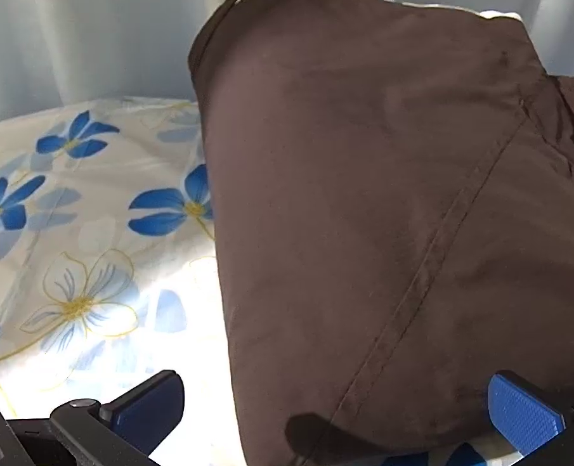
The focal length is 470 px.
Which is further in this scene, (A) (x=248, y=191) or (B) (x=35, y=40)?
(B) (x=35, y=40)

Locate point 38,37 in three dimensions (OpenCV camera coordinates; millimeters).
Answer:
(-334, -264, 523)

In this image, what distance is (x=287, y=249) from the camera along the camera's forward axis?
21.9cm

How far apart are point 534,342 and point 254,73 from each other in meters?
0.23

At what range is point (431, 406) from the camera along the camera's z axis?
0.18 m

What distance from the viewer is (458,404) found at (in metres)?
0.17

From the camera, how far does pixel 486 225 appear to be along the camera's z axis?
20.0 centimetres

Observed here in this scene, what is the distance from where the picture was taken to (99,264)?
0.33 meters

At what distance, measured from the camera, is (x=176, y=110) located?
0.50 meters

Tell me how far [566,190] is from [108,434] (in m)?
0.24

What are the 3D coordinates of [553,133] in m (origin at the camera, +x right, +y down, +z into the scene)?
(0.175, -0.070, 0.272)

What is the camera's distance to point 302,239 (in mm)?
218

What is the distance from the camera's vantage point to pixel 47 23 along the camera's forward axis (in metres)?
0.50

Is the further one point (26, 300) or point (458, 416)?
point (26, 300)

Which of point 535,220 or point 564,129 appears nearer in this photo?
point 535,220

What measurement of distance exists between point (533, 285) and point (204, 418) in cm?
18.2

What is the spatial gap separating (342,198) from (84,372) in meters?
0.19

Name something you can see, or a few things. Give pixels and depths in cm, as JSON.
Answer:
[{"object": "folded garment", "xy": [422, 220], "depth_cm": 20.7}]
